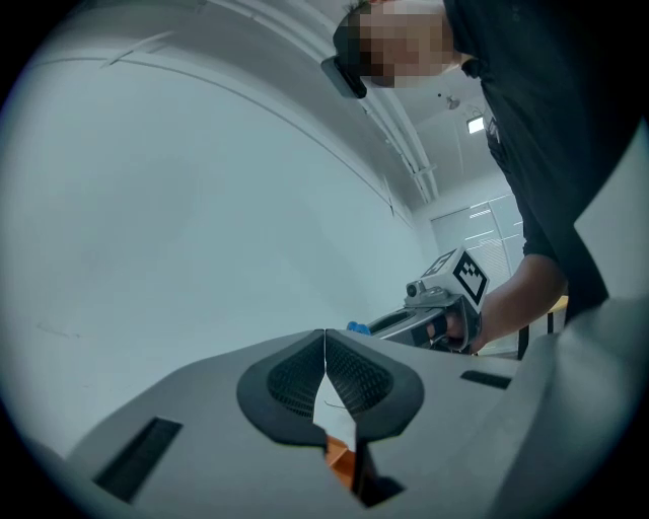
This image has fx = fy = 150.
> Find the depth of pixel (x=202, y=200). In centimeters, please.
It's about 35.4 cm away.
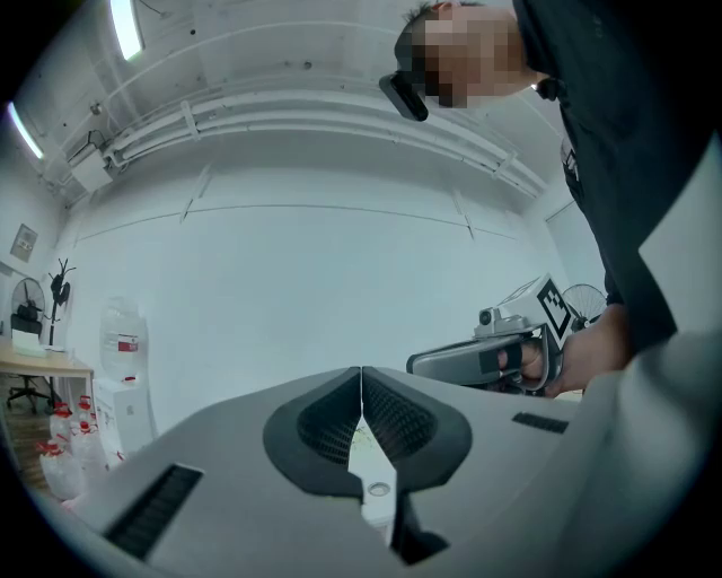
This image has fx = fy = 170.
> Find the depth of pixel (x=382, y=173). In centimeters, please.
It's about 137.7 cm away.
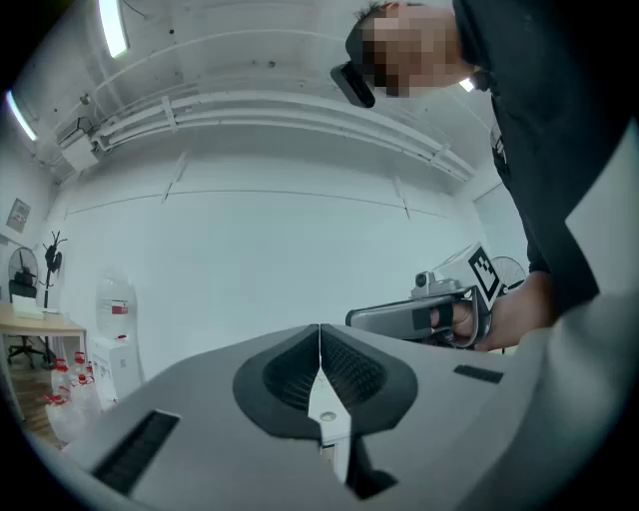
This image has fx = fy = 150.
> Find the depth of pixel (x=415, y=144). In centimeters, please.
It's about 122.4 cm away.
